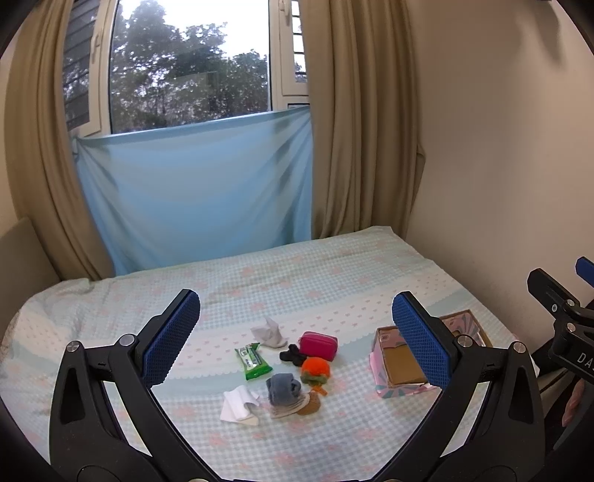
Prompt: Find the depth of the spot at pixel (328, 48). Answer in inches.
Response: 22.2 inches.

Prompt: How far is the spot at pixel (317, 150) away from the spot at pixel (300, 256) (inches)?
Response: 17.8 inches.

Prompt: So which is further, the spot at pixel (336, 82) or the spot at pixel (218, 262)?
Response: The spot at pixel (218, 262).

